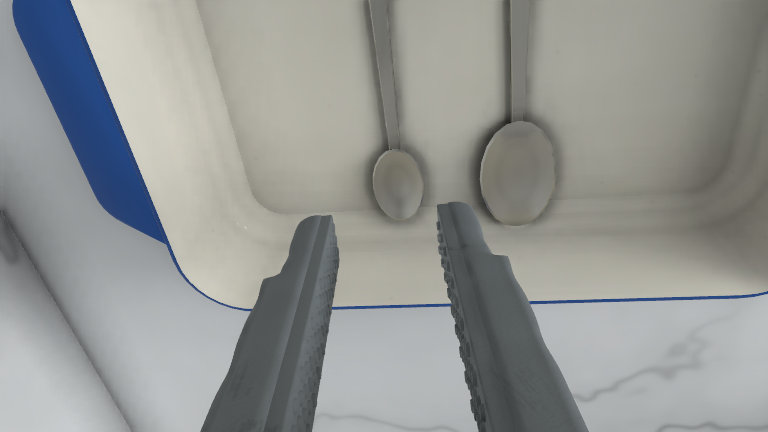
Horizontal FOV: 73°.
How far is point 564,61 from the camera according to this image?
0.241m

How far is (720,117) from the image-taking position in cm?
24.8

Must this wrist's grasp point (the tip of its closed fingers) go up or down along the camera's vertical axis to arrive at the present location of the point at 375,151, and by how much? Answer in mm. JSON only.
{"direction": "up", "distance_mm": 39}

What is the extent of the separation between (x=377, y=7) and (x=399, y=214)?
107 mm

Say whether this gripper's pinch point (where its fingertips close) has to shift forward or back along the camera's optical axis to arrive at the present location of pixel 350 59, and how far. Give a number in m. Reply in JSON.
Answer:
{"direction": "forward", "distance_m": 0.081}

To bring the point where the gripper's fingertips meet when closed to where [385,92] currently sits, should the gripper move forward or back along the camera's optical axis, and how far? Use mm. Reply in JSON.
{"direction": "forward", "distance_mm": 84}

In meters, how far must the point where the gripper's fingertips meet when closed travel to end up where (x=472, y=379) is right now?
0.078

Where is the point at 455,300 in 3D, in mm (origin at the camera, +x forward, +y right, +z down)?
(118, 16, 19)

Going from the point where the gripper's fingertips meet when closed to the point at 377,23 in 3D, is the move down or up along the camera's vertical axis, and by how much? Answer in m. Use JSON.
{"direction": "up", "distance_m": 0.092}

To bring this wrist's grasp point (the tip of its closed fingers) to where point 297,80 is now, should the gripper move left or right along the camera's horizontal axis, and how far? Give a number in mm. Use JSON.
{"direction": "left", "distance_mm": 43}

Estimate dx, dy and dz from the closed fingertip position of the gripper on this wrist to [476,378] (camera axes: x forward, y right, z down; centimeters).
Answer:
(-7.4, 1.6, 2.4)

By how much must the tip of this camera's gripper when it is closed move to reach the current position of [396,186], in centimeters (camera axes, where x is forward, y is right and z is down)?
(11.3, 0.6, -2.1)

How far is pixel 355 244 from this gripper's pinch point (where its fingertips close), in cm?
12.5

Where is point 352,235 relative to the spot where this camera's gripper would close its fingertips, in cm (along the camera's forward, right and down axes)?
(12.6, -1.9, 0.6)

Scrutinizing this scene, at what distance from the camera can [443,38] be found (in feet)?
0.787

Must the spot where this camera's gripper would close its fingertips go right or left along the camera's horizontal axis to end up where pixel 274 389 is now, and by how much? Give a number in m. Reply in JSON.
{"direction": "left", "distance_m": 0.021}

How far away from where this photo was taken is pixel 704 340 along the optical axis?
0.331 m

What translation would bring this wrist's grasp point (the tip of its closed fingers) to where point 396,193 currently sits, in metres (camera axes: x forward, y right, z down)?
(0.115, 0.006, -0.018)
